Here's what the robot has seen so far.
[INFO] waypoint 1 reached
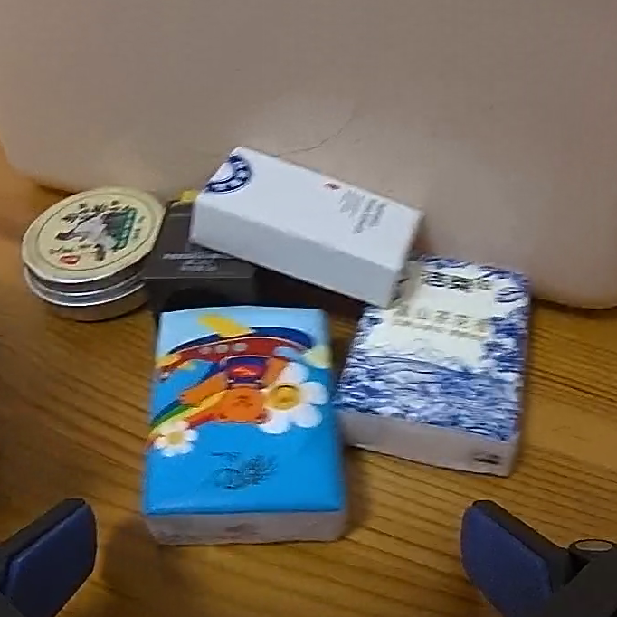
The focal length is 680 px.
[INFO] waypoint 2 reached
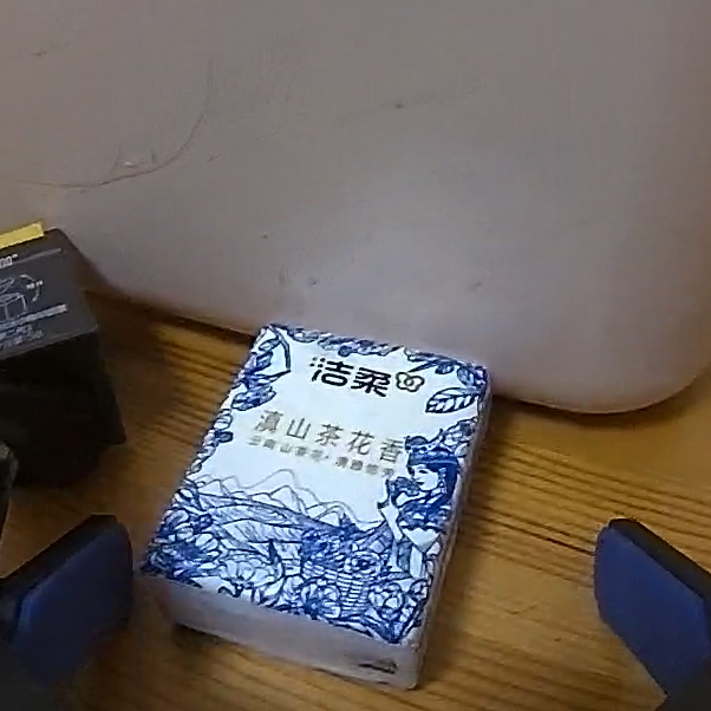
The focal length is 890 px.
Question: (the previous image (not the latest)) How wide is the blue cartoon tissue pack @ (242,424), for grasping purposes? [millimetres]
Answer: I'd put it at 47 millimeters.

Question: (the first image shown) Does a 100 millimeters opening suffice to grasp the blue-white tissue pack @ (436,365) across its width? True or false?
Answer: true

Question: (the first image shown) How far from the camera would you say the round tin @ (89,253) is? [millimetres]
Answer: 217 millimeters.

